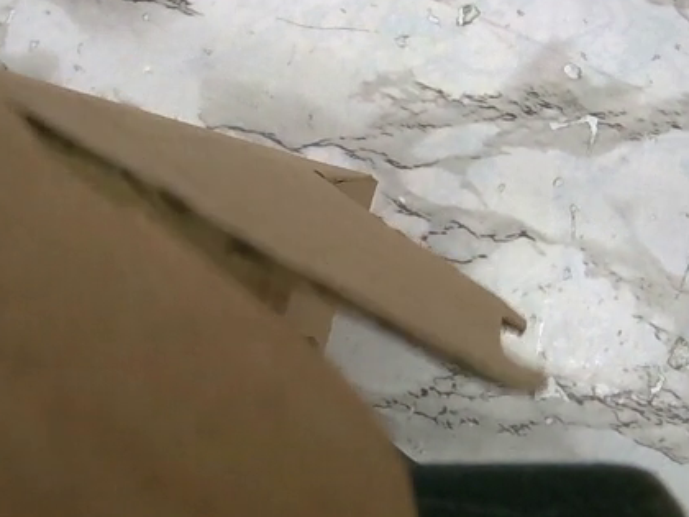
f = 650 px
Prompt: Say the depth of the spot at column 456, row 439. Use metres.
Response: Roughly 0.218 m

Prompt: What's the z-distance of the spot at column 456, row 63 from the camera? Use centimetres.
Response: Roughly 23.3 cm

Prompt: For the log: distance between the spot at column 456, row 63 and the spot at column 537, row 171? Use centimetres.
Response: Roughly 4.8 cm

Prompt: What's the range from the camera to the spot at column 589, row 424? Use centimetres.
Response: Roughly 21.4 cm

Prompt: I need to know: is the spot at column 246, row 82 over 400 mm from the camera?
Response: No

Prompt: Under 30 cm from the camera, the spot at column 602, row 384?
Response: Yes

